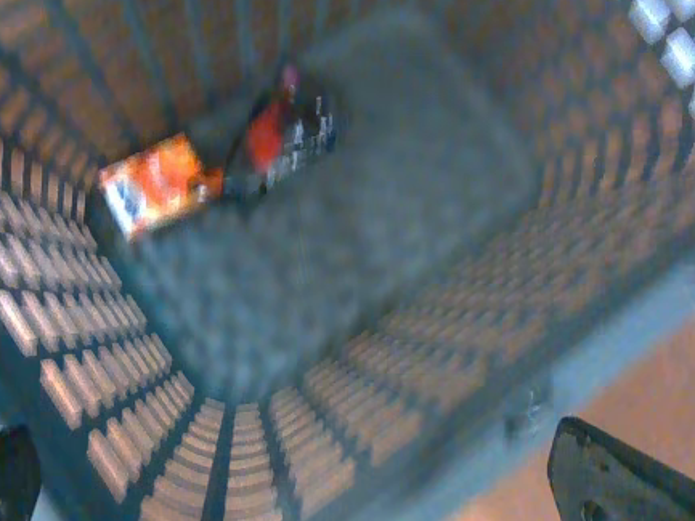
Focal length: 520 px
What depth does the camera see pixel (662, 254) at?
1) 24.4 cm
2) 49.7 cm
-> 1
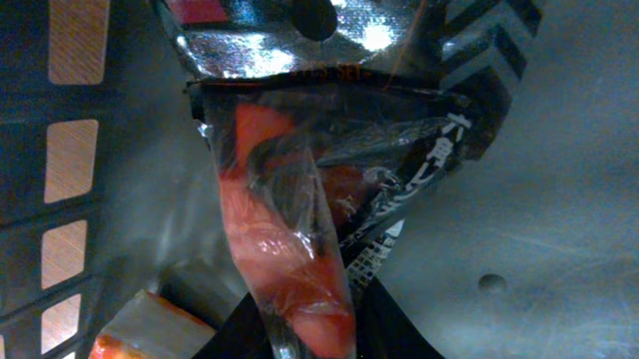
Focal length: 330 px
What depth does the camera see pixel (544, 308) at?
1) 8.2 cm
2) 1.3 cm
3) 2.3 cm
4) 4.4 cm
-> 1
